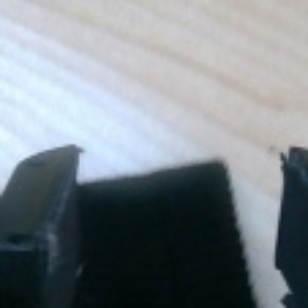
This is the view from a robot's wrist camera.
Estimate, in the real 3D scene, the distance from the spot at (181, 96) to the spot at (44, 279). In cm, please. 11.5
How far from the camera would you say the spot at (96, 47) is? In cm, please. 18.9
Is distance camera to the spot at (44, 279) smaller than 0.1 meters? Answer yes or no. Yes
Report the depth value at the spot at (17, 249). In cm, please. 7.1
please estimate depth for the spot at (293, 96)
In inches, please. 7.2
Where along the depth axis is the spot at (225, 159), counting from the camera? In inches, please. 6.7
